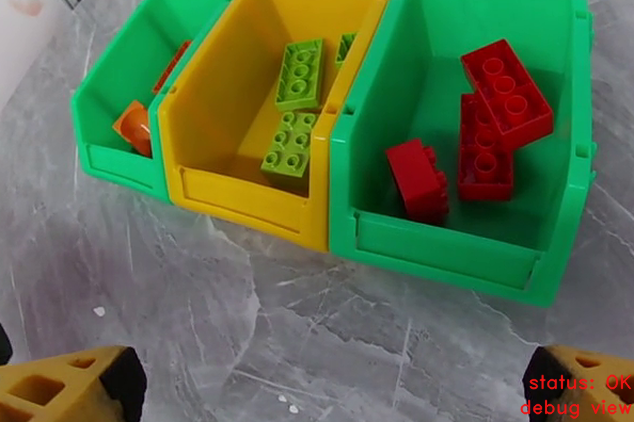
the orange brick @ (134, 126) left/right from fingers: 17 centimeters left
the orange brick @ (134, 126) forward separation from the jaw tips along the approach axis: 27 centimeters
